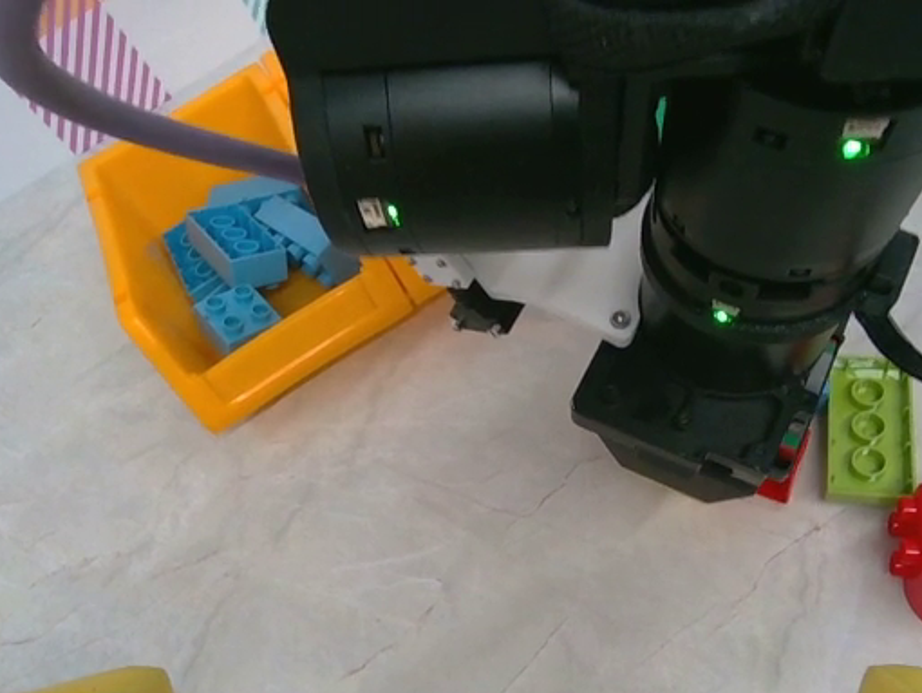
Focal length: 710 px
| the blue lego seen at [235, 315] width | 1.3 inches |
